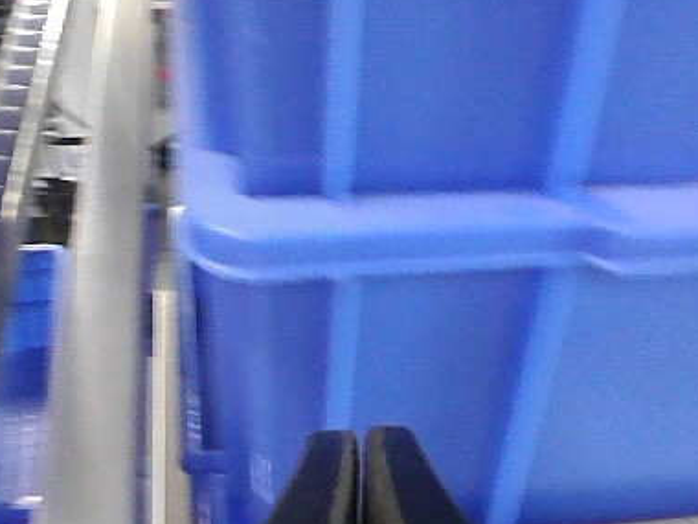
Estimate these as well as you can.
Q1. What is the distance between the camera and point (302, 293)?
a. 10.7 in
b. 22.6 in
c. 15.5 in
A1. a

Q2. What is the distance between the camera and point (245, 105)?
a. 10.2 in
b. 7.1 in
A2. a

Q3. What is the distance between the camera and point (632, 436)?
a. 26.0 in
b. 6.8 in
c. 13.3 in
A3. c

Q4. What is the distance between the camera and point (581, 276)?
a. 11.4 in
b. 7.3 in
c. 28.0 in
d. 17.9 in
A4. a

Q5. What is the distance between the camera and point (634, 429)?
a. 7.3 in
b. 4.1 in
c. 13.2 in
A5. c

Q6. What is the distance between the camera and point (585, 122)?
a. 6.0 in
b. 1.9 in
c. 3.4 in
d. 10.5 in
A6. d

